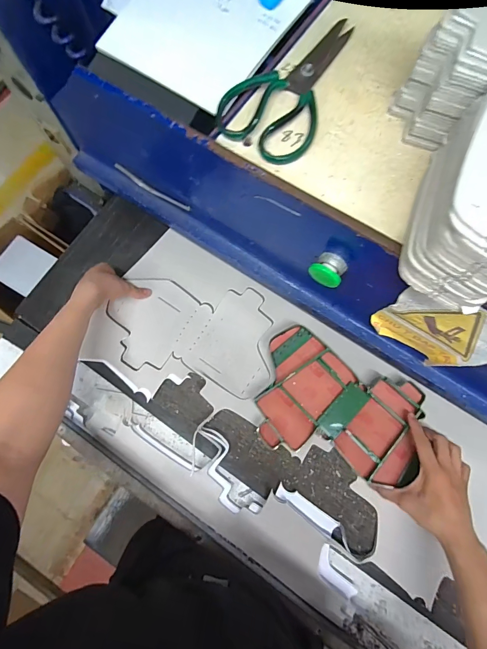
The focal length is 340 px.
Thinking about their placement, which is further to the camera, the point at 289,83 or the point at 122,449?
the point at 122,449

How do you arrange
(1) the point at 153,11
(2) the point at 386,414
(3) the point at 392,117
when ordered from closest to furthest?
(3) the point at 392,117, (1) the point at 153,11, (2) the point at 386,414

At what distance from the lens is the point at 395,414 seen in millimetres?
545

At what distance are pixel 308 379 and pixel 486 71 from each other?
42.9 centimetres

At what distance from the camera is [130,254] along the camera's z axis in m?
0.678

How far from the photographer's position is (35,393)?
38.3 cm

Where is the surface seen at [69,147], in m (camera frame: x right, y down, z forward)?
(-0.307, -0.313, 0.596)

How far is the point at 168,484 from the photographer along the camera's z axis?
60.9cm

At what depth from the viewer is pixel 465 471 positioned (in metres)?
0.505

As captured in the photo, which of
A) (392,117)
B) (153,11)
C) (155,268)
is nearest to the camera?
(392,117)

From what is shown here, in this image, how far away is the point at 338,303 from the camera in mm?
498

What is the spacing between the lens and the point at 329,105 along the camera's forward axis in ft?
1.230

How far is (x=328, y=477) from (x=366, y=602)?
0.196 metres

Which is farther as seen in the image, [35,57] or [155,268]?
[155,268]

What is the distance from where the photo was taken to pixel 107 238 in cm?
68.3

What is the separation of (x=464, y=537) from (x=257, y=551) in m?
0.305

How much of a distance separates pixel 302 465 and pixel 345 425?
9.9 centimetres

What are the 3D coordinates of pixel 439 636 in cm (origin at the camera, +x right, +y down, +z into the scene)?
(30.2, 48.0, 52.0)

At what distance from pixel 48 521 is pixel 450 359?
1648 mm

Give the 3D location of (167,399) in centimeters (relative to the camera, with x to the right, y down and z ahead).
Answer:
(-13.3, 13.1, 59.4)

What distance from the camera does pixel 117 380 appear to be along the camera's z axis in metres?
0.591

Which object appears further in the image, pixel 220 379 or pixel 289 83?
pixel 220 379

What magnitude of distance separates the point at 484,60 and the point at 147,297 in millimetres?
534
